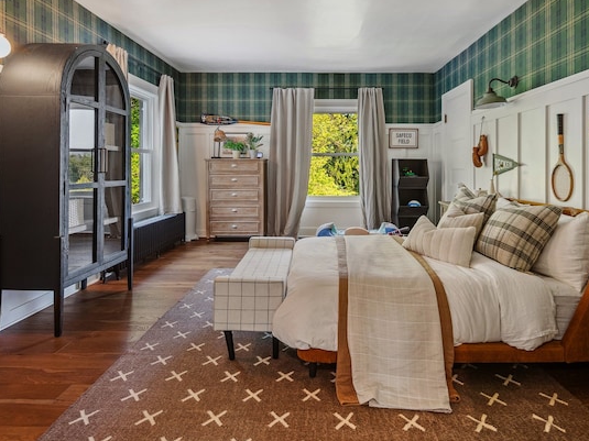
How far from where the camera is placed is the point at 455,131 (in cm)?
596

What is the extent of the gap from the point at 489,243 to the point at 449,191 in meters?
3.69

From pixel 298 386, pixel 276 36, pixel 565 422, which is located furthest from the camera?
pixel 276 36

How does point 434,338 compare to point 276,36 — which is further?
point 276,36

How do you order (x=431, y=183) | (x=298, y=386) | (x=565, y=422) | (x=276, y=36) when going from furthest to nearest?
(x=431, y=183)
(x=276, y=36)
(x=298, y=386)
(x=565, y=422)

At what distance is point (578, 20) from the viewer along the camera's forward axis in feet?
10.8

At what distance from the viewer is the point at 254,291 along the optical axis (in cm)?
243

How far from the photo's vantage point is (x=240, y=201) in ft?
22.2

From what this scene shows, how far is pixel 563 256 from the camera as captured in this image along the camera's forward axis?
241 centimetres

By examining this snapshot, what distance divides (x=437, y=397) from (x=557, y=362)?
759 millimetres

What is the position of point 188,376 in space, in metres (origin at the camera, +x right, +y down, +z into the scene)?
(-0.55, 0.81, 2.40)

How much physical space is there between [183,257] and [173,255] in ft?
0.74

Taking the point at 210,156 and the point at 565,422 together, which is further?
the point at 210,156

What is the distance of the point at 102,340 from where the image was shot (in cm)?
298

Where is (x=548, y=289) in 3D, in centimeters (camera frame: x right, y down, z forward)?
(129, 35, 227)

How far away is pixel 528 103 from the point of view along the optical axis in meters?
3.92

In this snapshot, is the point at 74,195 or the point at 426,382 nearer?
the point at 426,382

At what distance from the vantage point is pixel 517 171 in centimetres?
414

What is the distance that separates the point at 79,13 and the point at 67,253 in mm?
2486

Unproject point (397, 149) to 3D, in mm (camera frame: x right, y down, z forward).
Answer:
(1610, -1111, 7020)

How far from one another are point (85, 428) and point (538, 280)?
2.22 meters

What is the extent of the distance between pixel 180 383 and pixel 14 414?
0.71 metres

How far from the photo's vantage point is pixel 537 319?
2194mm
